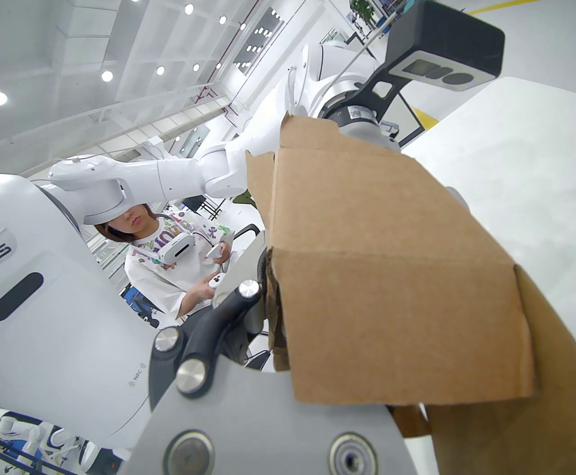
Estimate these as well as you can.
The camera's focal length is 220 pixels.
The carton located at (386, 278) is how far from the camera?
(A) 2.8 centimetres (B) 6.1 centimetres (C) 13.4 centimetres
B
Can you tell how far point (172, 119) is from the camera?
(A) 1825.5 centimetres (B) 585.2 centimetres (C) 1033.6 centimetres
B
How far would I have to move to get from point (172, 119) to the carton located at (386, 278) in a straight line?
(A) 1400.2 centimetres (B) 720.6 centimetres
B
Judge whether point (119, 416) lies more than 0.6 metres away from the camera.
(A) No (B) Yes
A
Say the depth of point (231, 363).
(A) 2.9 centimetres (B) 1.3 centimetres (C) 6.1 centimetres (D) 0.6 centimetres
C
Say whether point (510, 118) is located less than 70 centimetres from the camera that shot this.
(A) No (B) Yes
B
